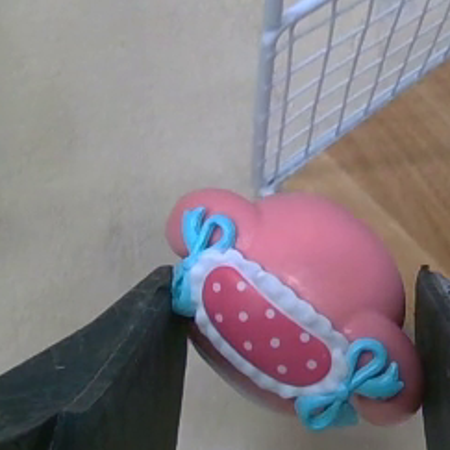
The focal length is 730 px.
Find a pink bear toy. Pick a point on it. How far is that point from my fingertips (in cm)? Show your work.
Where the fingertips would meet: pixel (302, 287), depth ≈ 14.9 cm
Pink bear toy: pixel (291, 291), depth ≈ 11.9 cm
Forward = object depth - fingertip depth = 11.9 - 14.9 = -3.0 cm
Right of the fingertips ≈ -0.1 cm
Down from the fingertips ≈ -0.3 cm
Straight-line distance = sqrt(forward^2 + right^2 + down^2) = sqrt((-3.0)^2 + (-0.1)^2 + (-0.3)^2) = 3.0 cm
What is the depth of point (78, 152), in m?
0.24
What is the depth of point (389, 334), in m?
0.12
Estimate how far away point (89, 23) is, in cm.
26.0
